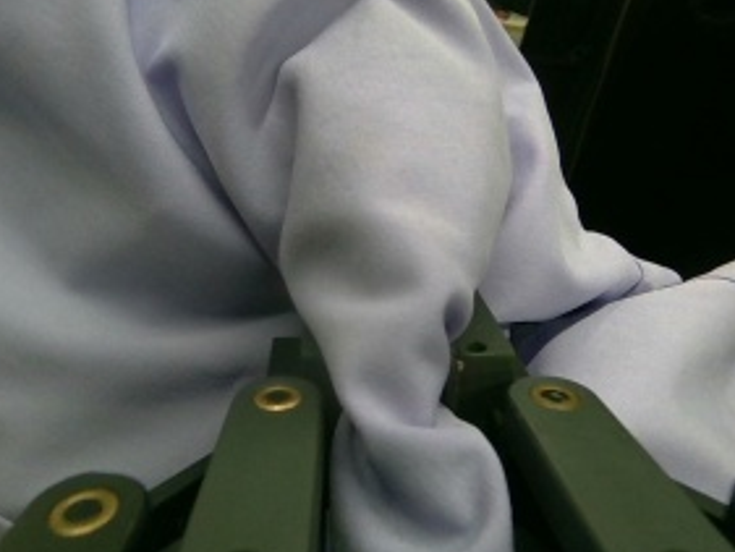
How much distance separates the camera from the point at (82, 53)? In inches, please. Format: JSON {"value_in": 3.3}
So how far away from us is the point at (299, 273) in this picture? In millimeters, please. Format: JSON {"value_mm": 80}
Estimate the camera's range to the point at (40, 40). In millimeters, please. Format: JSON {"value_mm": 85}
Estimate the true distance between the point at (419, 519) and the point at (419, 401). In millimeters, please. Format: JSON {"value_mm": 14}
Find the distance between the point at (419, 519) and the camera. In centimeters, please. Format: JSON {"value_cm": 6.5}
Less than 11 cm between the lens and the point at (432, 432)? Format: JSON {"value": true}
